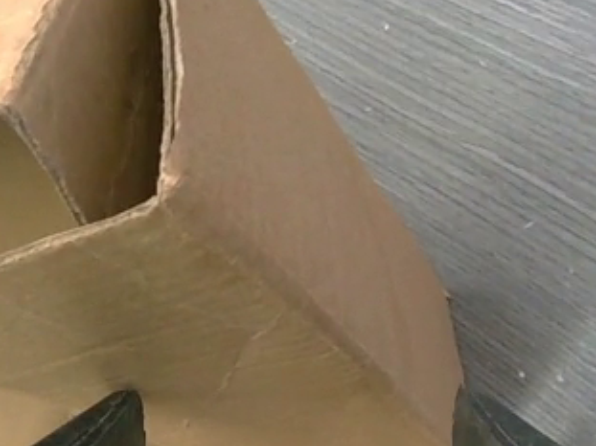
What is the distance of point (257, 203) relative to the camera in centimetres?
11.1

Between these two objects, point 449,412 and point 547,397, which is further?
point 547,397

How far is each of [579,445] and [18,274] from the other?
186 mm

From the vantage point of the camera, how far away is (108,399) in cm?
13.7

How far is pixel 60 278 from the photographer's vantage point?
0.103 meters

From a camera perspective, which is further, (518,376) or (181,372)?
(518,376)

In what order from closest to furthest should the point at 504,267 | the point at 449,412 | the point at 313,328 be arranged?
the point at 313,328
the point at 449,412
the point at 504,267

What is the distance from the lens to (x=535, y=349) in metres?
0.240

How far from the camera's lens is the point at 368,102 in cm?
29.9

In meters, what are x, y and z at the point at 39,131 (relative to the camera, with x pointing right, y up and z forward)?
(-0.030, 0.010, 0.088)

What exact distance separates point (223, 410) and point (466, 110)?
164 millimetres

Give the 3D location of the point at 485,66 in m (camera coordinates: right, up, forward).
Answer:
(0.069, 0.057, 0.283)

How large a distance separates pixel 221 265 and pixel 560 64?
0.206 metres

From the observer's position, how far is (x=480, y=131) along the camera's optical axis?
0.901 ft

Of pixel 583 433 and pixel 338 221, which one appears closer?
pixel 338 221

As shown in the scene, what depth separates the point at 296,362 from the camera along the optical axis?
136mm

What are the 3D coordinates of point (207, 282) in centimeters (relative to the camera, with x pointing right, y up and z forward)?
(-1.3, -0.9, 10.6)

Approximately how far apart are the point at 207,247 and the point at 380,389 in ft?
0.223

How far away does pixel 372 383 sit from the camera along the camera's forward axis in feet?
0.489

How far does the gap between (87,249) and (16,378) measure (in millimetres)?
52

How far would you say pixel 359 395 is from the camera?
15.4 centimetres

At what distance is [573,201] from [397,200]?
2.44 inches

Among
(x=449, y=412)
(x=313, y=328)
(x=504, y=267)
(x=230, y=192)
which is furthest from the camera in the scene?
(x=504, y=267)
